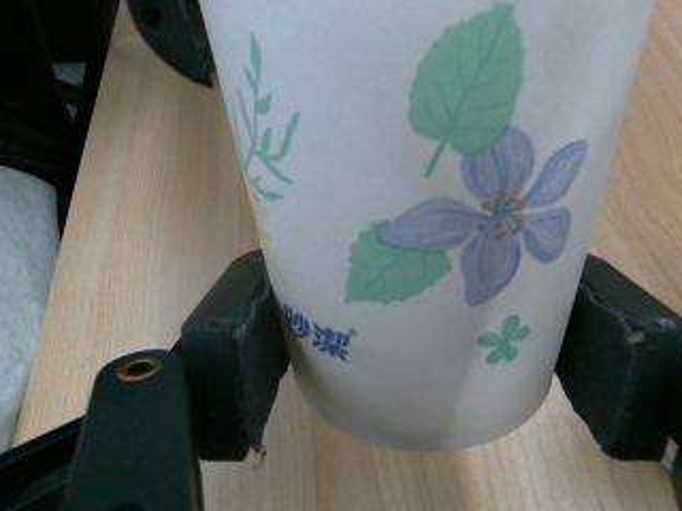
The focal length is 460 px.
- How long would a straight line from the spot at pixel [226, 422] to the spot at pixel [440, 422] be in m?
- 0.033 m
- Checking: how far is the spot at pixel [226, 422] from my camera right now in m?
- The spot at pixel [226, 422] sits about 0.071 m away.
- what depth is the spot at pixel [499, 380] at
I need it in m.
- Its depth is about 0.069 m.
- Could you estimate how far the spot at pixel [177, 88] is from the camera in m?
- Estimated at 0.289 m.
